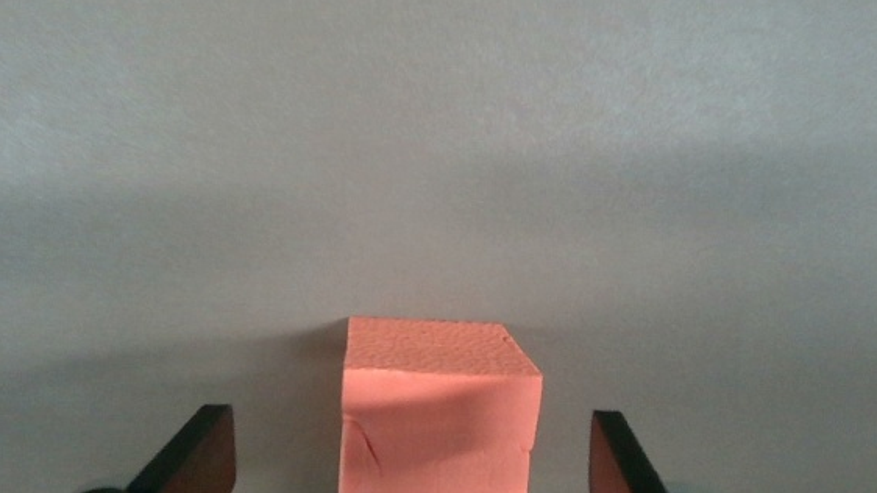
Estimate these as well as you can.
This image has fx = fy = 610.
- pre-approach TCP alignment for the orange block at pixel column 439, row 445: right by 0.3 inches; down by 0.1 inches
- TCP to the orange block at pixel column 439, row 445 along tool axis: 0.3 inches
